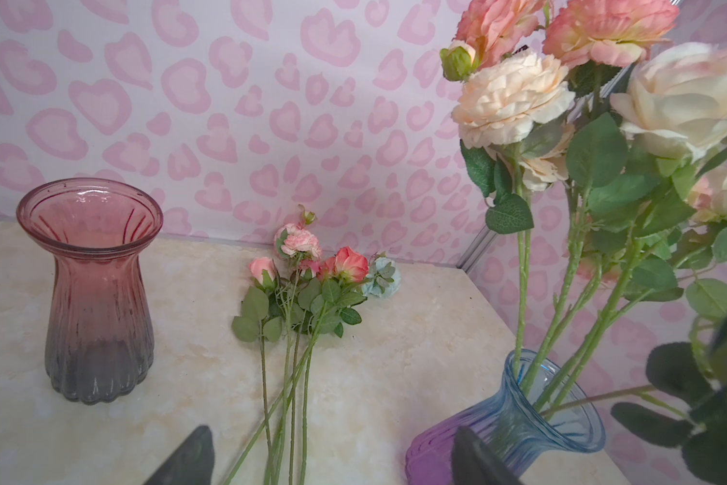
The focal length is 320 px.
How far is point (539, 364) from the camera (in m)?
0.316
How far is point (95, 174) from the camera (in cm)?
52.0
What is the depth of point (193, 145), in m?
0.541
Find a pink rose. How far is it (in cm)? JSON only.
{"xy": [610, 24], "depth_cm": 21.4}
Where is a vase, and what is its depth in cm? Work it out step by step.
Location: (92, 221)
Endpoints: (82, 178), (123, 394)
Size in the image = sqrt((123 - 82)**2 + (394 - 178)**2) = 220 px
Actual size ~ 22.1 cm
Depth = focal length * actual size / size in the image = 320 * 22.1 / 220 = 32.1 cm
